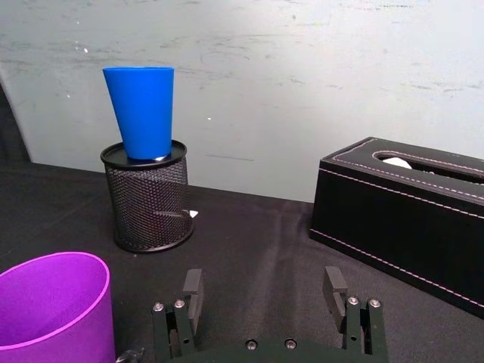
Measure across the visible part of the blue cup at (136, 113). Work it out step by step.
True span ≈ 5.1 cm
Edge pixels: (115, 113), (172, 113)
Span in pixels = 172 - 115 = 57 px
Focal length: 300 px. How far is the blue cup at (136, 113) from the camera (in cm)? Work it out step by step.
Depth = focal length · true span / span in pixels = 300 · 5.1 / 57 = 26.8 cm
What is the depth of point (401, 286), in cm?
27.3
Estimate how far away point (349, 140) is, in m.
0.622
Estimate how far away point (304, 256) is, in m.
0.308
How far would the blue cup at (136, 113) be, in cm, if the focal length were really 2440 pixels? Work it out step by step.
Depth = focal length · true span / span in pixels = 2440 · 5.1 / 57 = 218.3 cm
